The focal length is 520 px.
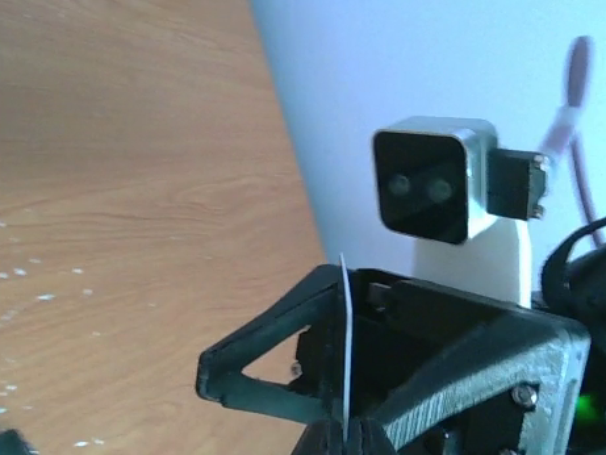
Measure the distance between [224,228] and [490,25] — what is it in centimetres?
45.5

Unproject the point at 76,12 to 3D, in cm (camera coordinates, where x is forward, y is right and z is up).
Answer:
(47.4, -19.8, 18.8)

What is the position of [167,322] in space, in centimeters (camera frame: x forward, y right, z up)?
(46.3, -12.1, -8.6)

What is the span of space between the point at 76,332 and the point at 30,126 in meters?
0.157

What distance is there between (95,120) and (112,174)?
48 mm

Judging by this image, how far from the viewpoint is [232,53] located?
0.695m

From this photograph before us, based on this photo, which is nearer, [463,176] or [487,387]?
[487,387]

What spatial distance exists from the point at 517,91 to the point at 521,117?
3.6cm

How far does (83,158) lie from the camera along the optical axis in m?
0.434

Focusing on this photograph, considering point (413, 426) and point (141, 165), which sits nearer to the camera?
point (413, 426)

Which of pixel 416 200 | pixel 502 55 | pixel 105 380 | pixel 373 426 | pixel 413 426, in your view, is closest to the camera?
pixel 373 426

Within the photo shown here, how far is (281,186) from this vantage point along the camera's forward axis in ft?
2.352

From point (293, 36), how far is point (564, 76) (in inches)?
15.84

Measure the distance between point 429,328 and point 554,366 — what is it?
0.050 metres

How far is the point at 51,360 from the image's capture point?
1.179 feet

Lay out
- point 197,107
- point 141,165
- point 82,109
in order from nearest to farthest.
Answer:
point 82,109
point 141,165
point 197,107

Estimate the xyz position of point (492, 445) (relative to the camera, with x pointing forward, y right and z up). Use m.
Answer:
(0.152, 0.059, -0.067)

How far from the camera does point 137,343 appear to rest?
427mm

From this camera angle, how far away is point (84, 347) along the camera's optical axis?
15.13 inches

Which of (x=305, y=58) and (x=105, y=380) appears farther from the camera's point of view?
(x=305, y=58)

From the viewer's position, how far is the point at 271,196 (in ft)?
2.242

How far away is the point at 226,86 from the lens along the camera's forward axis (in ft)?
2.171

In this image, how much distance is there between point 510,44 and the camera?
69.0cm
